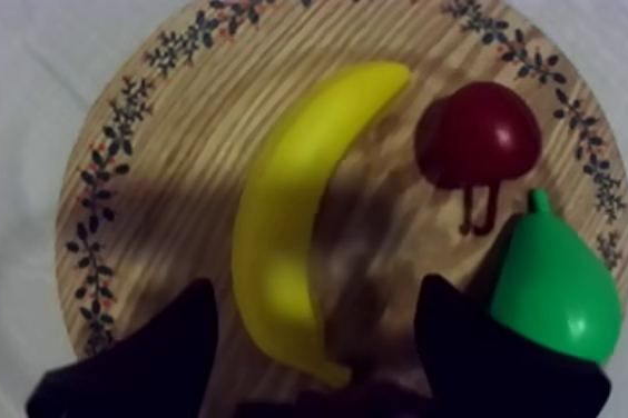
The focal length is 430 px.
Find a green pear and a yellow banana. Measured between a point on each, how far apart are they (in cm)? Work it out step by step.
Green pear: pixel (555, 290), depth ≈ 16.6 cm
Yellow banana: pixel (293, 211), depth ≈ 18.2 cm
Gap across the image ≈ 12.0 cm
Depth gap = 18.2 - 16.6 = 1.6 cm
Total distance = √(gap across the image² + depth gap²) = √(12.0² + 1.6²) = 12.1 cm
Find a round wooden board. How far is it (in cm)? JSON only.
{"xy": [104, 222], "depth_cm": 20.3}
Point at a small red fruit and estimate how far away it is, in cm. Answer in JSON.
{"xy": [480, 133], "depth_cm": 17.3}
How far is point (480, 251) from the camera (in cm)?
21.6
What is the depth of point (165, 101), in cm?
20.4
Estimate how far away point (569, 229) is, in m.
0.187
